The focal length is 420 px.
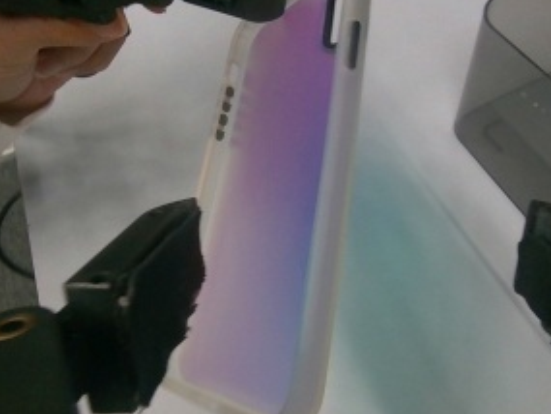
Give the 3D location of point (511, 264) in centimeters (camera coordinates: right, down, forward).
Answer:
(14.4, 3.5, 24.3)

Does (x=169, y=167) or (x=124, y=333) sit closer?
(x=124, y=333)

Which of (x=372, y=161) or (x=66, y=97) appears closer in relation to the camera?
(x=372, y=161)

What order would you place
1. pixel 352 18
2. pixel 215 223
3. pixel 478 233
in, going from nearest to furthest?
pixel 352 18
pixel 215 223
pixel 478 233

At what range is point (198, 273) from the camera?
3.61 inches

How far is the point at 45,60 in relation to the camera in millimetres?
206

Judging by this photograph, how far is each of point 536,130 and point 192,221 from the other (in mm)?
202

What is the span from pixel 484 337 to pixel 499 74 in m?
0.15

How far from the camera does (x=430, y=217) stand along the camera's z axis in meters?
0.27

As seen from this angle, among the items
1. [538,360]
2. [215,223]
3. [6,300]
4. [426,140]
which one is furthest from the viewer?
[6,300]

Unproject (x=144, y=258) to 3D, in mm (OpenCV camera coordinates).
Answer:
(-22, 9, 74)

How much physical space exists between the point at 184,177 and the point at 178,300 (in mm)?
245

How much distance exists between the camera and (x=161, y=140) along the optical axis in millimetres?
341

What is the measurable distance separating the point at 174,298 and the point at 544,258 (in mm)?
72

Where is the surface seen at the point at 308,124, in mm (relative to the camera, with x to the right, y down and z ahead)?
(11, -28, 143)

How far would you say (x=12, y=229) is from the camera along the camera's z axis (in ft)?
3.85

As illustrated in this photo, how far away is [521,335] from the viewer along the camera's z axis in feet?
0.73

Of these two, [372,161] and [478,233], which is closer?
[478,233]

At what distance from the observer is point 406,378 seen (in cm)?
22.6

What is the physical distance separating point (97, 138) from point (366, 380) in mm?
276

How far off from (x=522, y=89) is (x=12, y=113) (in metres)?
0.27

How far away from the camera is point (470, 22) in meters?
0.34

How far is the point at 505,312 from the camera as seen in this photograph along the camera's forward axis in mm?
231
